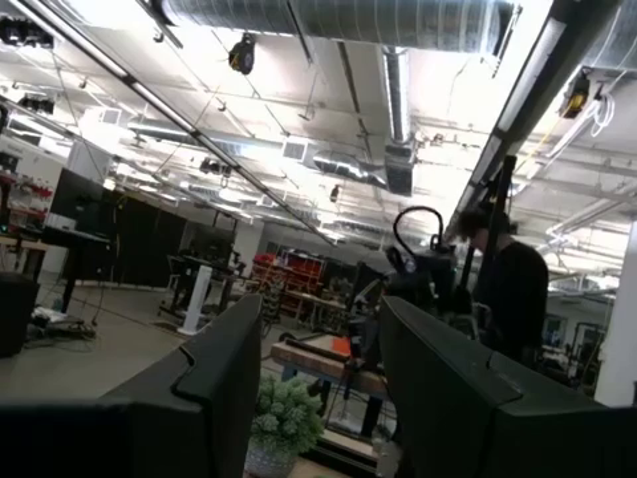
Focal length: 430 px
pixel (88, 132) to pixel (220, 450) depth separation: 482 cm.
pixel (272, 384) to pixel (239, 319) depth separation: 58 cm.
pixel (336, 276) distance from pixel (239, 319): 540 cm.
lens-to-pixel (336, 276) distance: 547 cm.
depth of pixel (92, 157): 492 cm.
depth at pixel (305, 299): 540 cm.
